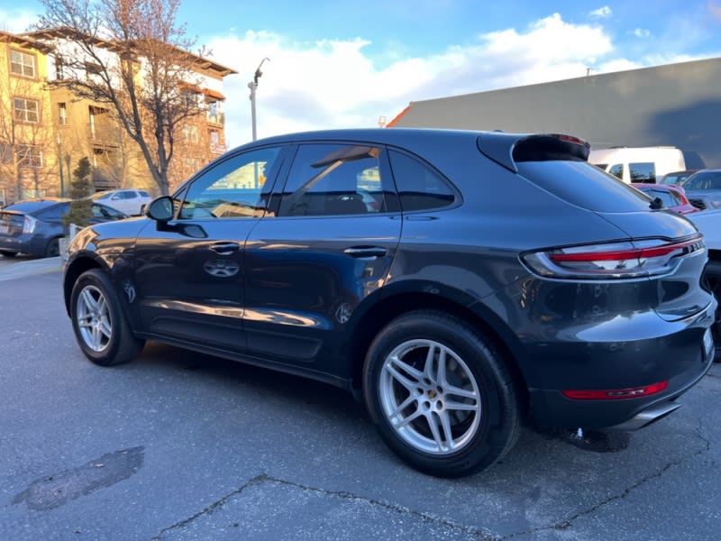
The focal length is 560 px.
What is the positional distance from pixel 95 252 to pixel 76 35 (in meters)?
14.5

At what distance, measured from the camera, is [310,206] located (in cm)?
324

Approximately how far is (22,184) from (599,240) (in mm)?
36950

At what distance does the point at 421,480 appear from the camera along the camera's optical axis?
2768 mm

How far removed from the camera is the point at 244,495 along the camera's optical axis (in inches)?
104

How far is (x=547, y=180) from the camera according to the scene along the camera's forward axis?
8.63ft

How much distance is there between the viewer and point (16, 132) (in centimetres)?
3103

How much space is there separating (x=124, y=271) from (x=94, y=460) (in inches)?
62.8

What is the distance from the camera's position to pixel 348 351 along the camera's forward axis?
3.01 metres

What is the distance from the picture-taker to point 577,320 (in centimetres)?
231

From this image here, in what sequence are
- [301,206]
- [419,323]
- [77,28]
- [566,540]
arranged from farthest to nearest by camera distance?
[77,28], [301,206], [419,323], [566,540]

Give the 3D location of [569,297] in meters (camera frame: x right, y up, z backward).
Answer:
(0.86, -0.11, -2.31)

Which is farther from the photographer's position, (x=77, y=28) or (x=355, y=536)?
(x=77, y=28)

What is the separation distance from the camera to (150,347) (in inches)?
200

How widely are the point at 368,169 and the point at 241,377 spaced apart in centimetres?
205

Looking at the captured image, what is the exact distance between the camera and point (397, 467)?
290 cm

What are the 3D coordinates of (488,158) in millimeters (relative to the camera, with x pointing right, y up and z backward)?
(630, 550, -2748)

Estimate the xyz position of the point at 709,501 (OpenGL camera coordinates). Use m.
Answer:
(1.60, -1.06, -2.56)

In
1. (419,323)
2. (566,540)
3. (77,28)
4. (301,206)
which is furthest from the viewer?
(77,28)

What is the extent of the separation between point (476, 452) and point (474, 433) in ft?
0.29

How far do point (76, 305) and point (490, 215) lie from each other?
144 inches

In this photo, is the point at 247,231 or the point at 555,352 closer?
the point at 555,352

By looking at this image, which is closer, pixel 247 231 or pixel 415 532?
pixel 415 532
